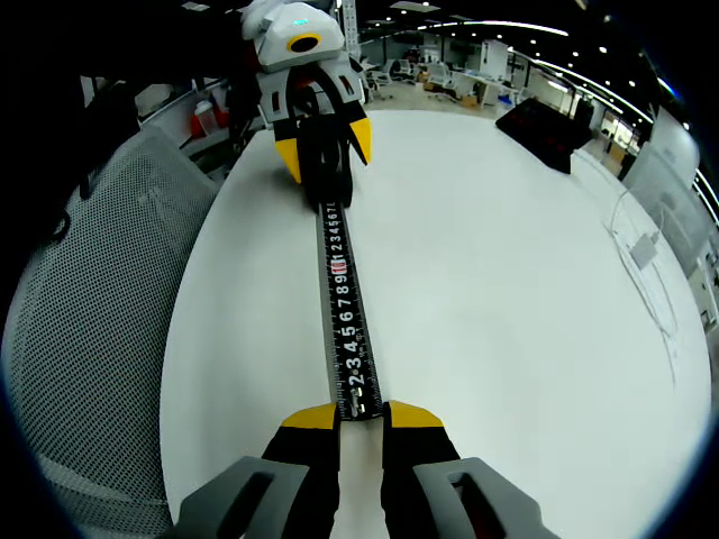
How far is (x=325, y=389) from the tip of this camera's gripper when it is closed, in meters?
0.027

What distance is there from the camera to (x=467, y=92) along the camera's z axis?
2.661 metres

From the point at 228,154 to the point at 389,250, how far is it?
1.427 metres

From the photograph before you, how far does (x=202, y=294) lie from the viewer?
6.91 inches

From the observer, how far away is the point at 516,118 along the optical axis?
0.378m

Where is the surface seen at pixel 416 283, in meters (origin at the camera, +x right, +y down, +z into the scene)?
(0.039, -0.001, 0.171)

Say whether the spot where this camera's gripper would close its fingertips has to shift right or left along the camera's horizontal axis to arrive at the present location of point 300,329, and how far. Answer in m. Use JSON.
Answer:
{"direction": "left", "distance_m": 0.046}

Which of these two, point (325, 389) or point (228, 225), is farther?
point (228, 225)

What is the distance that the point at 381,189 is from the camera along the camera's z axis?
242mm

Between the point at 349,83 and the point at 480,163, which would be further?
the point at 480,163

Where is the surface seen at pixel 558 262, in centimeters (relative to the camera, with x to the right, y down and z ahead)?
(19.3, -2.2, 17.4)

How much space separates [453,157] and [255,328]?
31.8 centimetres

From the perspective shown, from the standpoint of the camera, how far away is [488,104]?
2.779 meters

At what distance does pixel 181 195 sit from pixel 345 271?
258 mm

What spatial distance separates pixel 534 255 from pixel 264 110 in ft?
0.969

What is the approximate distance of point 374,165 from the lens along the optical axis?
27.3cm

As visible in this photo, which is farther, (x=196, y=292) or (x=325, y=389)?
(x=196, y=292)

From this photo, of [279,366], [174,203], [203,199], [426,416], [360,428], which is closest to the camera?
[426,416]

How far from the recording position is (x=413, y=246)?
19.2cm

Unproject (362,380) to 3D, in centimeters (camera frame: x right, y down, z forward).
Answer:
(0.0, 5.2, 12.3)

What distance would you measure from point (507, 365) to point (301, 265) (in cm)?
17.1

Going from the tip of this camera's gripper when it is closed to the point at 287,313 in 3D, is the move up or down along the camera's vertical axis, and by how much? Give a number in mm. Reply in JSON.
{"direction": "up", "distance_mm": 41}

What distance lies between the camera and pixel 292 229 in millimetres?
214

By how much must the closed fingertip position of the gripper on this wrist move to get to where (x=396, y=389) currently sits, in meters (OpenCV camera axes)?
(0.016, 0.000, 0.005)

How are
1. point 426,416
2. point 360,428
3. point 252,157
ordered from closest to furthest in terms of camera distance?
point 426,416 < point 360,428 < point 252,157

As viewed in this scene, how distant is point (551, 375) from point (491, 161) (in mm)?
301

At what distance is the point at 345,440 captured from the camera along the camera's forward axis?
0.114 meters
